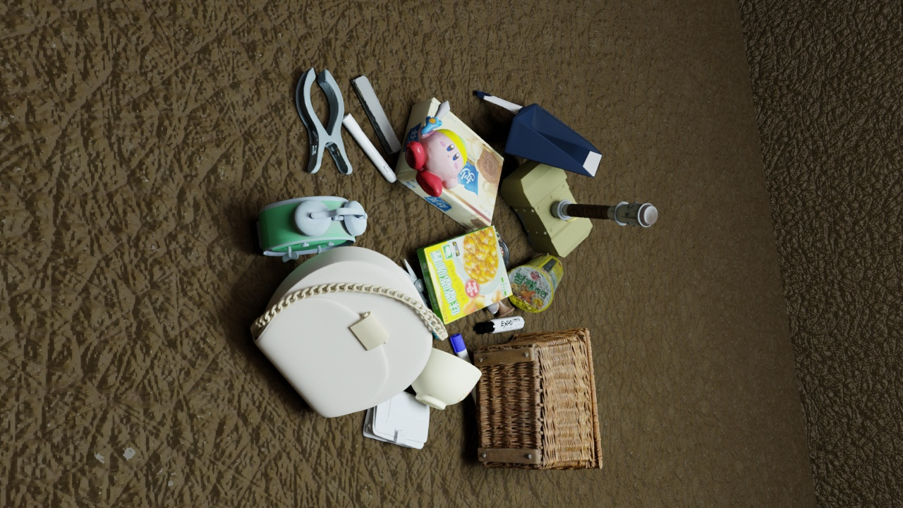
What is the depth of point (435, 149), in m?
1.010
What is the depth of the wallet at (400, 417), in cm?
99.6
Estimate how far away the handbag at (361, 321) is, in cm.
86.7
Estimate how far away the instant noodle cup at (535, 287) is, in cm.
127.7
